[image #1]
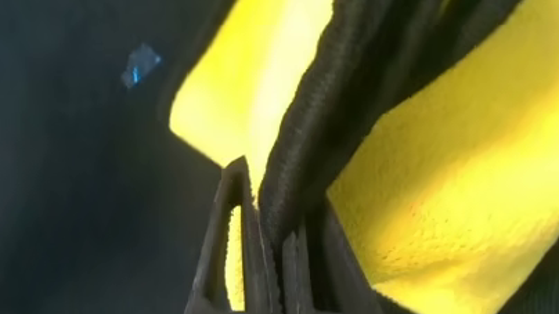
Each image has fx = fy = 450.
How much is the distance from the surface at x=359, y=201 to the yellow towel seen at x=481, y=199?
approx. 3.8 centimetres
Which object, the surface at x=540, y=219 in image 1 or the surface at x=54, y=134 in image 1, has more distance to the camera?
the surface at x=54, y=134 in image 1
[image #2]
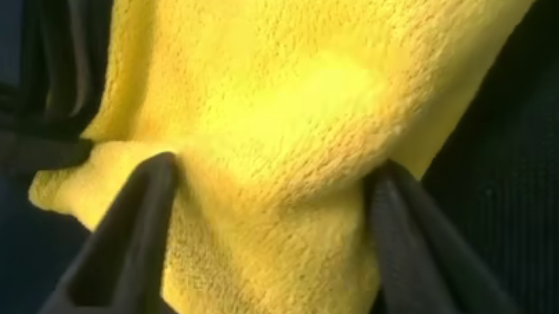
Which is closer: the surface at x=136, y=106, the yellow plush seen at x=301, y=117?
the yellow plush seen at x=301, y=117
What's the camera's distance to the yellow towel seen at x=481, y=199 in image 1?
approx. 15.1 centimetres
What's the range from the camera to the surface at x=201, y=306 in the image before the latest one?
approx. 8.1 centimetres
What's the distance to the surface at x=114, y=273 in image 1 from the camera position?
approx. 24.6 centimetres
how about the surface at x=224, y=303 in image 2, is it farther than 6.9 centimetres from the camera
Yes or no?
yes
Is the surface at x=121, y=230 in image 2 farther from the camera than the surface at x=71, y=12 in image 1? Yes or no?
no
